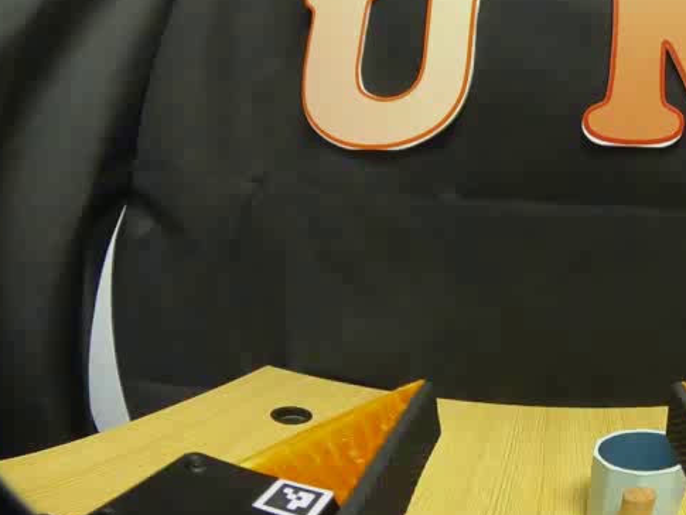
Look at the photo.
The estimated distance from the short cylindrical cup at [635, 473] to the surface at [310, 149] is 22.9 in.
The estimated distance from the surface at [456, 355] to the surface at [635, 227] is 11.7 in.
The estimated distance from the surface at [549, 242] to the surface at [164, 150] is 25.0 in.
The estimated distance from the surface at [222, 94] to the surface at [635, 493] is 30.8 in.
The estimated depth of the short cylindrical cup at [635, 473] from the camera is 9.3 in.
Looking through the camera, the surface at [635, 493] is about 8.6 in away.
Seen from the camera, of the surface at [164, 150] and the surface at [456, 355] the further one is the surface at [164, 150].
